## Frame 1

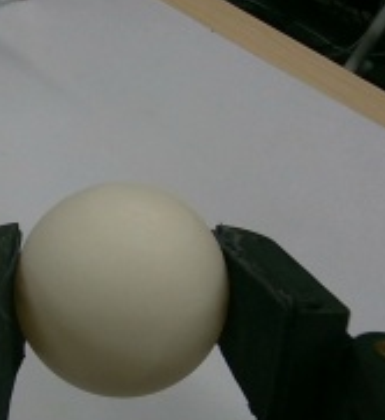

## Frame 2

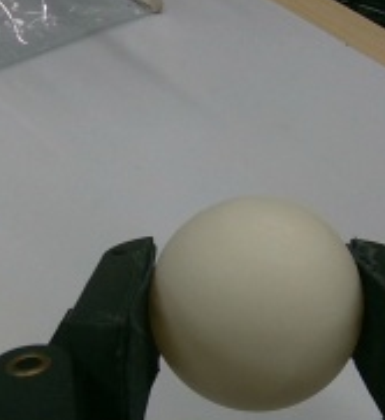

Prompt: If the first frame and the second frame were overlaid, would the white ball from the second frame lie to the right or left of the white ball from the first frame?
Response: right

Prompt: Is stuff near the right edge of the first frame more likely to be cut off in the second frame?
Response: yes

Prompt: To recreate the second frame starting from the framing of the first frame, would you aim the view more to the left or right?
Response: left

